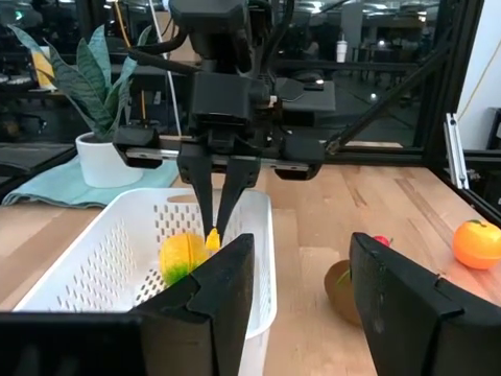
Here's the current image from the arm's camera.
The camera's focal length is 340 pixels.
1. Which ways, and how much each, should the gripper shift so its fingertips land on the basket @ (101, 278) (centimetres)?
left 14.8, then down 10.2, then forward 13.2
